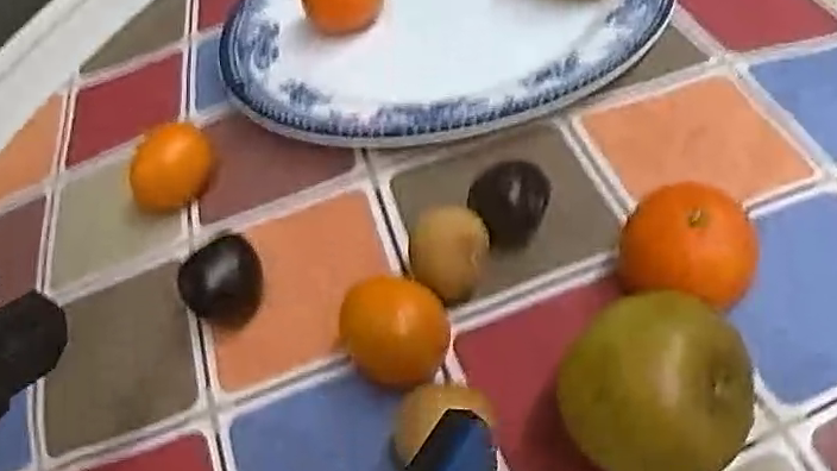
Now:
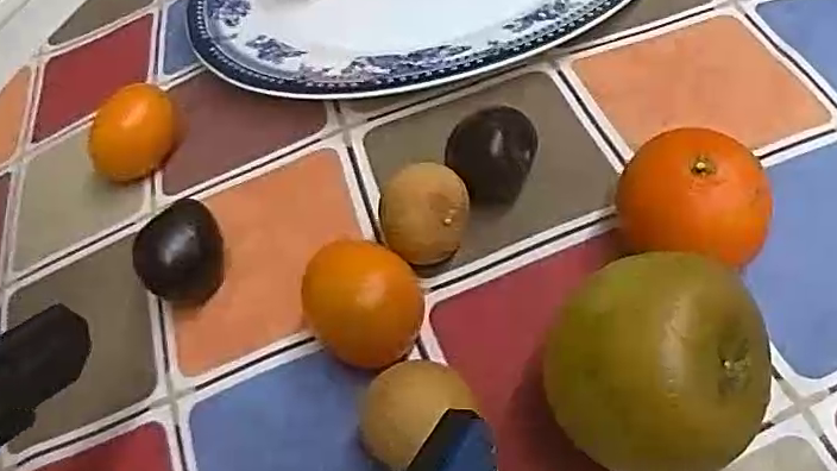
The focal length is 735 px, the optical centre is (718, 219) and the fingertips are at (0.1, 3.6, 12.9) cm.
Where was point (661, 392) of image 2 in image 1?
[659, 413]
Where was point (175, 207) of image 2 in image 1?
[218, 239]
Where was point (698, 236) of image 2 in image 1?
[690, 278]
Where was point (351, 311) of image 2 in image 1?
[384, 337]
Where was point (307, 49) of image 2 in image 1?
[335, 96]
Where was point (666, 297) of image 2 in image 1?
[664, 331]
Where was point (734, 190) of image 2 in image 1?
[724, 239]
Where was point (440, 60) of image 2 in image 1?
[460, 111]
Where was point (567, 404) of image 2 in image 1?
[578, 423]
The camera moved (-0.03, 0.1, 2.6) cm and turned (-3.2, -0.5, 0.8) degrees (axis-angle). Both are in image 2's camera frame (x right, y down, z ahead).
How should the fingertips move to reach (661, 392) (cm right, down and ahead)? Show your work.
In image 1: (659, 413)
Lens distortion: too large to triangulate
Depth by eye ≈ 13.3 cm
Right of the camera = (x − centre x) × depth ÷ focal length = (661 − 718) × 13.3 ÷ 735 = -1.0 cm
Down from the camera = (y − centre y) × depth ÷ focal length = (392 − 219) × 13.3 ÷ 735 = 3.1 cm
Offset = (right, down, depth) − fingertips = (-1.0, 3.1, 13.3) − (0.1, 3.6, 12.9) = (-1.1, -0.5, 0.4) cm
Between the fingers? yes
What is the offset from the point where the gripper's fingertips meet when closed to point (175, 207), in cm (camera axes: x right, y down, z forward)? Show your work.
In image 1: (218, 239)
Lens distortion: too large to triangulate
Depth by eye ≈ 16.7 cm
Right of the camera ≈ -15.4 cm
Down from the camera ≈ -0.3 cm
Offset = (right, down, depth) − fingertips = (-15.4, -0.3, 16.7) − (0.1, 3.6, 12.9) = (-15.5, -3.9, 3.8) cm
Between the fingers? no
